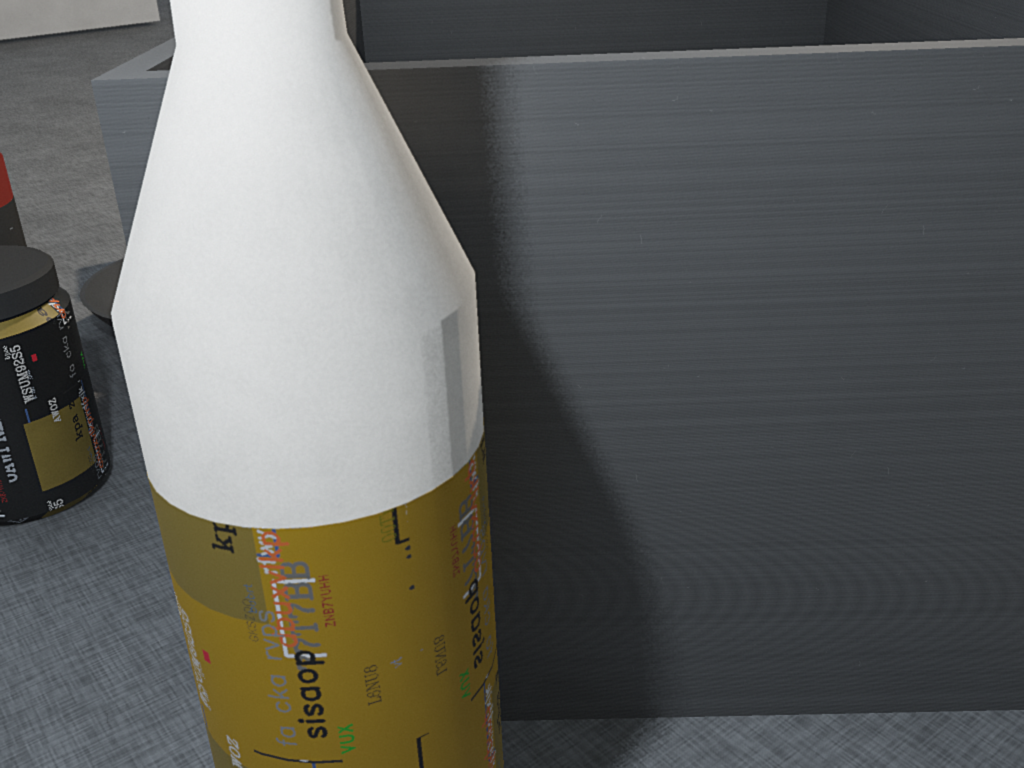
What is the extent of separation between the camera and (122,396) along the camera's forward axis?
594 mm

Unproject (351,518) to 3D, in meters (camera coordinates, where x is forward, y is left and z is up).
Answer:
(0.206, 0.032, -0.027)

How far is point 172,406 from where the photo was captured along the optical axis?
0.20 meters

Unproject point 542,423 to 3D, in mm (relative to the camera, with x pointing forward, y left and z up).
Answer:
(306, -9, -12)

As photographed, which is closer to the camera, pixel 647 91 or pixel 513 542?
pixel 647 91

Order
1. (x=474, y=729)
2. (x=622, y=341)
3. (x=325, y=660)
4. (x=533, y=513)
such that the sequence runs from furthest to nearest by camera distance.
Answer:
(x=533, y=513), (x=622, y=341), (x=474, y=729), (x=325, y=660)

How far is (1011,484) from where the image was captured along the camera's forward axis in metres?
0.31

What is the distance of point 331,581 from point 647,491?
131mm

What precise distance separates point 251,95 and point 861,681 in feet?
0.91

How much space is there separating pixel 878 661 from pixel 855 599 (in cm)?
2.8

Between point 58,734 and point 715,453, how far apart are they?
24.6cm

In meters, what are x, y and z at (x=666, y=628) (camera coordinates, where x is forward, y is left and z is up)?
(0.340, -0.051, -0.080)

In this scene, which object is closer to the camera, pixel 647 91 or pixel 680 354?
pixel 647 91

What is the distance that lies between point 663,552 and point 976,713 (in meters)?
0.13

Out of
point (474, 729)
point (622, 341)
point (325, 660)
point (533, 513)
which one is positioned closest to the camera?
point (325, 660)

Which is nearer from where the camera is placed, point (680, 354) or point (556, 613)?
point (680, 354)

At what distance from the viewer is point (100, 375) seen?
0.62 m

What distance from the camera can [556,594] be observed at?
13.15 inches

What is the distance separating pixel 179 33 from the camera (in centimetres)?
19.0

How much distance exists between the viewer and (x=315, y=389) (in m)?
0.19

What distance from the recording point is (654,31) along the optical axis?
62.8 centimetres

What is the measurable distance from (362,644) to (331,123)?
0.352 ft

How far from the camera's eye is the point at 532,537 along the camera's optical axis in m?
0.32
